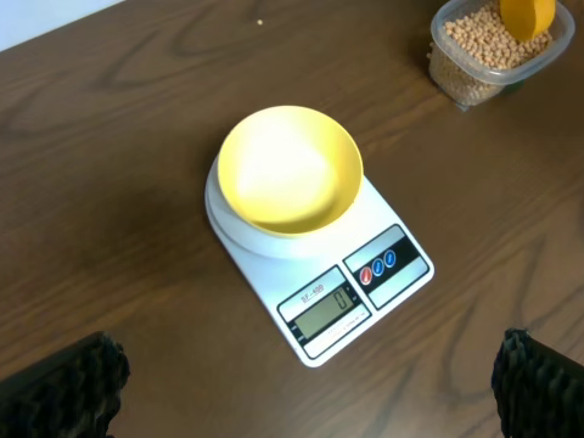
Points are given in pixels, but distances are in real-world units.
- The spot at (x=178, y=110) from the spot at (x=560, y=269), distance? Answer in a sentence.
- From the spot at (x=178, y=110) to the spot at (x=560, y=269) it is 439 millimeters.
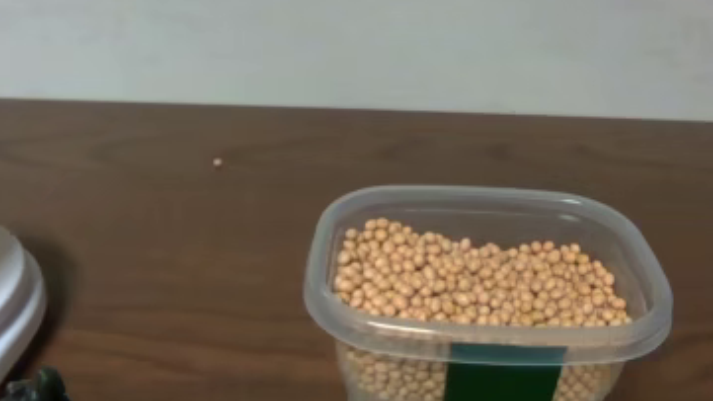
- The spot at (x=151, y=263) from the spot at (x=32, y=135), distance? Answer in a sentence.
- From the spot at (x=151, y=263) to the spot at (x=32, y=135) it is 246 millimeters.
